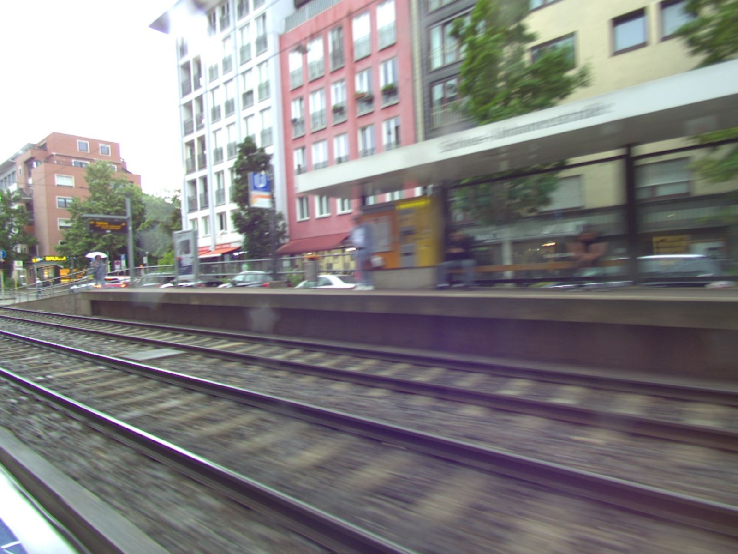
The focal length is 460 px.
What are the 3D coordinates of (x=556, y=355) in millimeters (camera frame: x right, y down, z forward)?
(3009, 1224, 7653)

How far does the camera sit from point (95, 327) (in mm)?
14445

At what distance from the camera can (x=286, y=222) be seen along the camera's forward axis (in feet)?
92.8

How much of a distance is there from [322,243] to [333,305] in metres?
15.8

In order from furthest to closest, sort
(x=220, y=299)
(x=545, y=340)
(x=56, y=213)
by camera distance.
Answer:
(x=56, y=213)
(x=220, y=299)
(x=545, y=340)

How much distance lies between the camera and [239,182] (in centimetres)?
2559

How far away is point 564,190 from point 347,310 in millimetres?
12596

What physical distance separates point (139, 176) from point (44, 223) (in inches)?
566

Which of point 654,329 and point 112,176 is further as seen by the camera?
point 112,176

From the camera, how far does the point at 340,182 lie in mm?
10548

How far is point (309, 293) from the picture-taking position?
10068 mm

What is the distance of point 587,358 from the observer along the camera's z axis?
24.2ft

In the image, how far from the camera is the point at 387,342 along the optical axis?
945cm

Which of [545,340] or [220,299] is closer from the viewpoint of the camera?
[545,340]

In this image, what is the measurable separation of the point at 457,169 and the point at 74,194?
6367 centimetres

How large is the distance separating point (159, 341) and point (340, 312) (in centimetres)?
408

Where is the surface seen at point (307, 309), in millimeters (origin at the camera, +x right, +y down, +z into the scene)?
(-1493, 771, 11116)

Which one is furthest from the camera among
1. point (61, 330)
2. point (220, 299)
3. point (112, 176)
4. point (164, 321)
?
point (112, 176)

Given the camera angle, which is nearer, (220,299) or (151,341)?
(151,341)

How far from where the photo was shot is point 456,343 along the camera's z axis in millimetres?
8711

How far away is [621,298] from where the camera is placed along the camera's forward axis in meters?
6.44

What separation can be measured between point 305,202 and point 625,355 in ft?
75.7

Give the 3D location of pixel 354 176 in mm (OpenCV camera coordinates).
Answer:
(-320, -2109, 9914)
